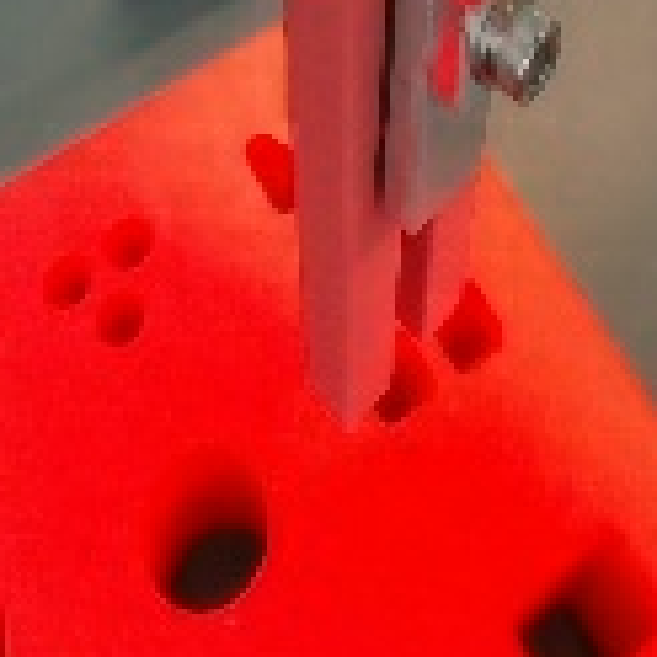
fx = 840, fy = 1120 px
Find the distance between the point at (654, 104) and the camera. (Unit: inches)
13.6
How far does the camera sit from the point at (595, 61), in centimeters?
35.5
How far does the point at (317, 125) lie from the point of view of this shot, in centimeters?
13.6
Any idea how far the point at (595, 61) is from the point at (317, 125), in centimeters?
25.6
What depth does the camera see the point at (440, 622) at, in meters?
0.216
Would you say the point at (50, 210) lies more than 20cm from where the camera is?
Yep
